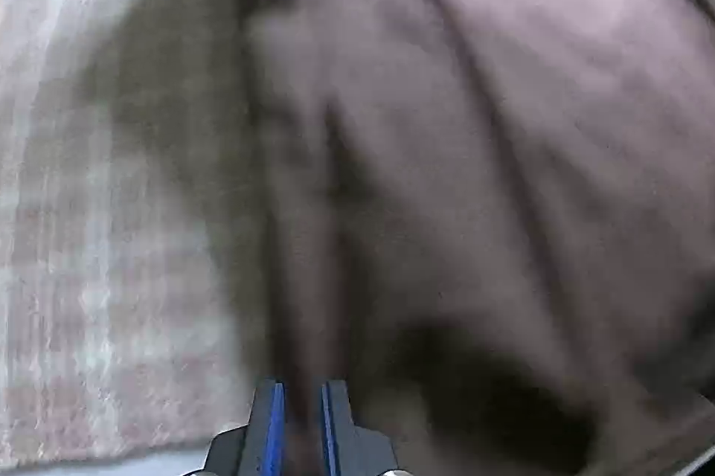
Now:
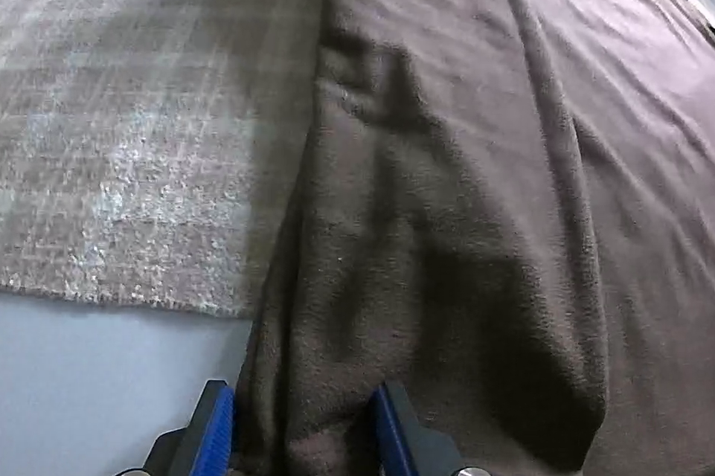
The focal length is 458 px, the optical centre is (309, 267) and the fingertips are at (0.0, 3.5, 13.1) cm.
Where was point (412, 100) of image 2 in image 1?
[358, 159]
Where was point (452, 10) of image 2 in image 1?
[372, 24]
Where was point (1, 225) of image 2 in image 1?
[6, 400]
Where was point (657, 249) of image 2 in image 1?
[625, 221]
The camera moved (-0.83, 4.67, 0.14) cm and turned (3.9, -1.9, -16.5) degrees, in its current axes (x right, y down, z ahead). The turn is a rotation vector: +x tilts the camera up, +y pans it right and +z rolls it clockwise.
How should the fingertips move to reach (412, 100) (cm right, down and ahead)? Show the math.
In image 1: (358, 159)
Lens distortion: too large to triangulate
Depth ~ 16.6 cm
Right of the camera ~ 4.0 cm
Down from the camera ~ -6.5 cm
From the fingertips = (right, down, depth) - fingertips = (4.0, -6.5, 16.6) - (0.0, 3.5, 13.1) = (4.0, -10.0, 3.5) cm
Would the fingertips close on that exact spot? no
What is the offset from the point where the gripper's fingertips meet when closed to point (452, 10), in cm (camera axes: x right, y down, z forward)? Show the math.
In image 1: (372, 24)
Lens distortion: too large to triangulate
Depth ~ 20.5 cm
Right of the camera ~ 7.5 cm
Down from the camera ~ -13.5 cm
From the fingertips = (right, down, depth) - fingertips = (7.5, -13.5, 20.5) - (0.0, 3.5, 13.1) = (7.5, -17.0, 7.4) cm
Would the fingertips close on that exact spot? no
